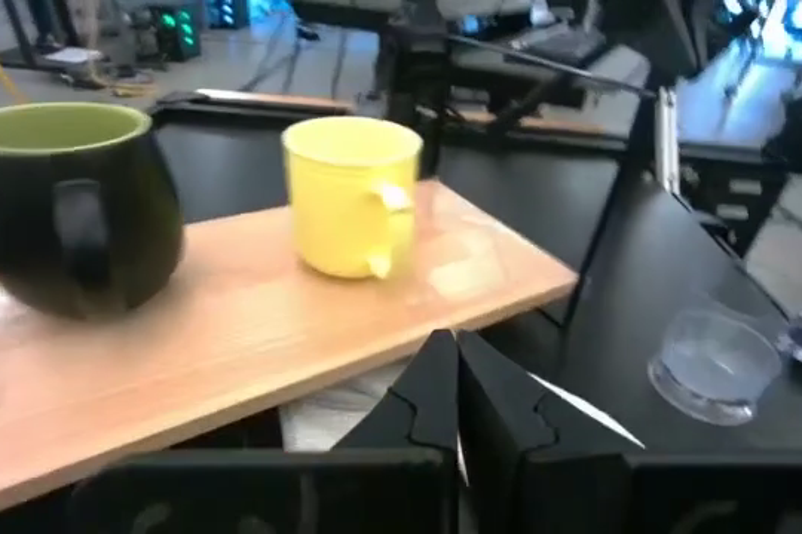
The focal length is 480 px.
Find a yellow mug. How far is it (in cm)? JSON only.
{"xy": [369, 168], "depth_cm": 27.7}
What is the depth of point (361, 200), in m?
0.287
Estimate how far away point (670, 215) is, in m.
0.558
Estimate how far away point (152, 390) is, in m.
0.246
